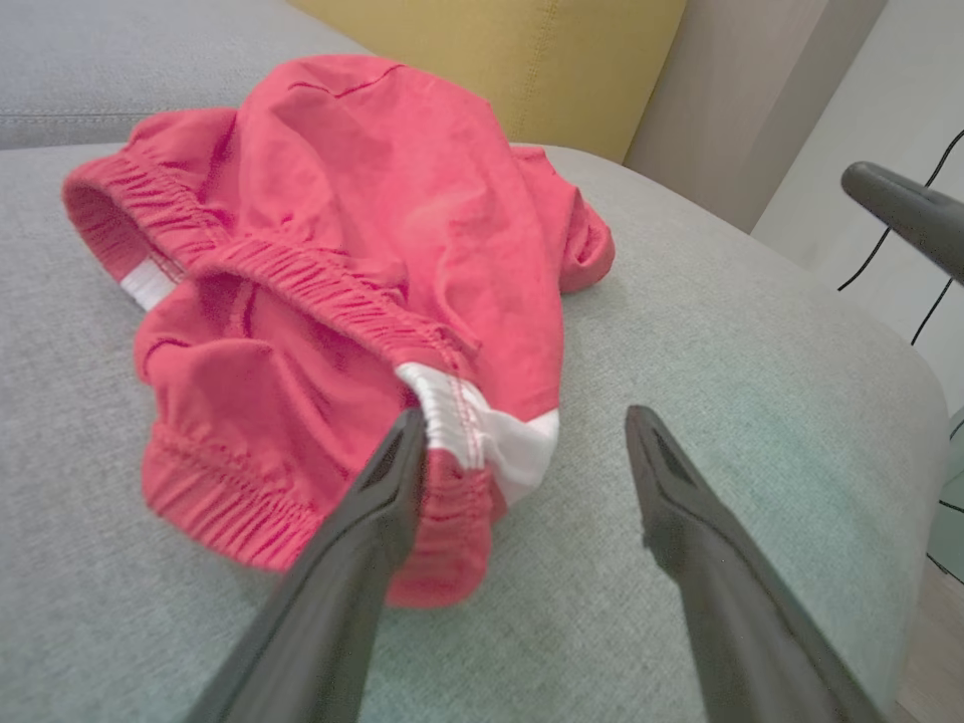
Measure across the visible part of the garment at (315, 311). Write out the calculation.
True size ≈ 16.6 cm
Edge pixels: (82, 238), (557, 387)
Size in pixels = √((557 − 82)² + (387 − 238)²) = 498 px
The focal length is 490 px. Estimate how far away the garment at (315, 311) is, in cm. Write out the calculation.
Distance = focal length × true size ÷ size in pixels = 490 × 16.6 ÷ 498 = 16.3 cm
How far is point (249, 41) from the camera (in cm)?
54.4
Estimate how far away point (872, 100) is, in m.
0.828
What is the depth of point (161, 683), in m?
0.103
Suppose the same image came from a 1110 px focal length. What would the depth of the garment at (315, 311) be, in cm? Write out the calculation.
Distance = focal length × true size ÷ size in pixels = 1110 × 16.6 ÷ 498 = 37.0 cm
